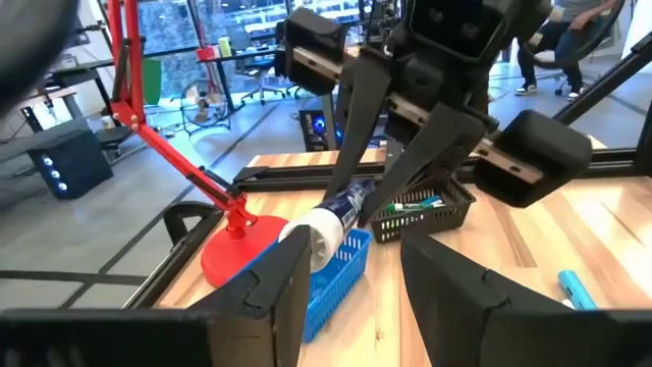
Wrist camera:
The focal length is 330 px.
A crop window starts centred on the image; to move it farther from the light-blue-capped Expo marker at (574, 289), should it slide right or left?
Left

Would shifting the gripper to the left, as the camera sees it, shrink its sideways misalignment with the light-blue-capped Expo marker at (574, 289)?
No

